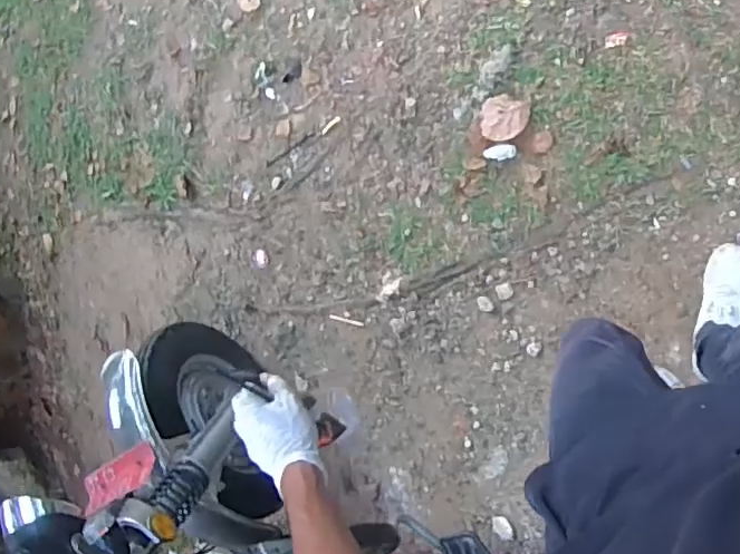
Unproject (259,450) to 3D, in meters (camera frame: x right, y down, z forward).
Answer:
(-0.131, 0.186, 0.729)

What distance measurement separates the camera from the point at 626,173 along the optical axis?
1418mm

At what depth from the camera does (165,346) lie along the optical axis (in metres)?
1.66

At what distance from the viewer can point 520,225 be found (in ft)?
5.10

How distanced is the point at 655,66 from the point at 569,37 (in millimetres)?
219

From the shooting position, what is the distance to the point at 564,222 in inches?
59.29

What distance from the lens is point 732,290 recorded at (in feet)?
4.17

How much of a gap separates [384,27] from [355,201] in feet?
1.51

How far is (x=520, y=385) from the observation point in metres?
1.63

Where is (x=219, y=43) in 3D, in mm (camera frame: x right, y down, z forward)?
(-507, -680, 2034)

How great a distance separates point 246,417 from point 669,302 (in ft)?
3.44

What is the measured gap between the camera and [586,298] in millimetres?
1512

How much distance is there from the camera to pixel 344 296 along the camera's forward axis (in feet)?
6.00

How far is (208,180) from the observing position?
2057mm

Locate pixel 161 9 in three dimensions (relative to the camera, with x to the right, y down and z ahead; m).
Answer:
(-0.785, -0.847, 2.191)
